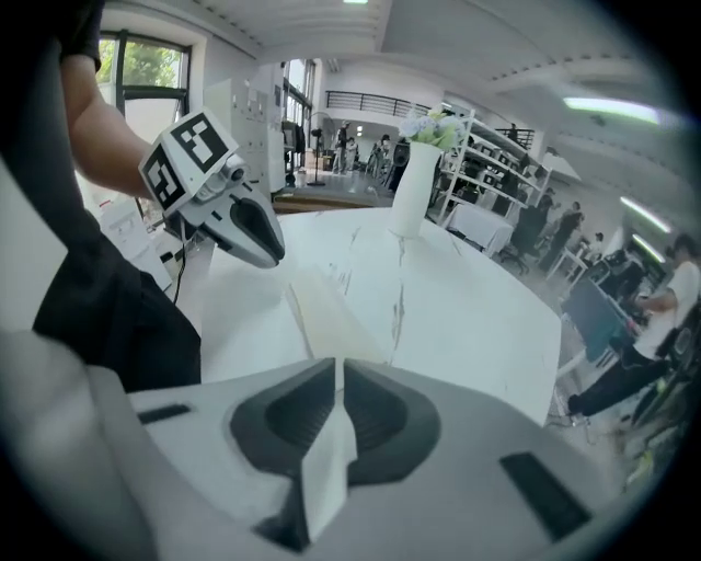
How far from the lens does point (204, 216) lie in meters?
0.140

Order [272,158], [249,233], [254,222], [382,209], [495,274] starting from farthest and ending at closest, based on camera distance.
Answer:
[272,158], [382,209], [495,274], [254,222], [249,233]

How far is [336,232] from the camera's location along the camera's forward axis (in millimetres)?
409

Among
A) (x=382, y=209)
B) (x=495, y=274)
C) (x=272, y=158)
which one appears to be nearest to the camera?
(x=495, y=274)

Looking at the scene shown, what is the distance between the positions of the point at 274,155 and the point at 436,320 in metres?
3.172

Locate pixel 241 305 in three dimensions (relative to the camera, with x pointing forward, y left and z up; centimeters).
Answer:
(20.8, 14.2, -3.6)

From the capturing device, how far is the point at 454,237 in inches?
19.30

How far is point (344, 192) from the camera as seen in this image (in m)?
2.979

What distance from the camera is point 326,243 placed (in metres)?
0.364

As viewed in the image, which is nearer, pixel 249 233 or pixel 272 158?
pixel 249 233

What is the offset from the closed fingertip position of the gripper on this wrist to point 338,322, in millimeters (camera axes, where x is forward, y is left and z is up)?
(101, -2, -3)

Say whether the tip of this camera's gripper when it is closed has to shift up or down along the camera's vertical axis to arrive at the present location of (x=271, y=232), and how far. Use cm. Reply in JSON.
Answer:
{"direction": "up", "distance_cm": 11.7}

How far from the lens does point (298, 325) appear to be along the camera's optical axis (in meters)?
0.197

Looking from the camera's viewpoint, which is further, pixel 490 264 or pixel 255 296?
pixel 490 264

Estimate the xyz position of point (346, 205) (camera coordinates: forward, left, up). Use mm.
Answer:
(2676, -62, 1266)

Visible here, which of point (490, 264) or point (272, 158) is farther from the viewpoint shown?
point (272, 158)

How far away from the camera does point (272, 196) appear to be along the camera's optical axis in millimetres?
2589

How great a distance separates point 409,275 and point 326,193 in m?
2.974

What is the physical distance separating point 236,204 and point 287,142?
4335mm

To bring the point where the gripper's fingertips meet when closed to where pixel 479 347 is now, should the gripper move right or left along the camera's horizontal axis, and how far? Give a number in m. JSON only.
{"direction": "right", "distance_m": 0.207}

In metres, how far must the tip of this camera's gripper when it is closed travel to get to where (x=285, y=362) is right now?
0.085

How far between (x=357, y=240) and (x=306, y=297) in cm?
21.7

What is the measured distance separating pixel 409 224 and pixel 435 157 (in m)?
0.174

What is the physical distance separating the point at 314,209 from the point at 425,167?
2.492 m

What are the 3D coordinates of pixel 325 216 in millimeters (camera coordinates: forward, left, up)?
(491, 53, 195)

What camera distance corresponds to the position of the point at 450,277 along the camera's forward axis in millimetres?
317

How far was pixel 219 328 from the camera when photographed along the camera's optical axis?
17.6cm
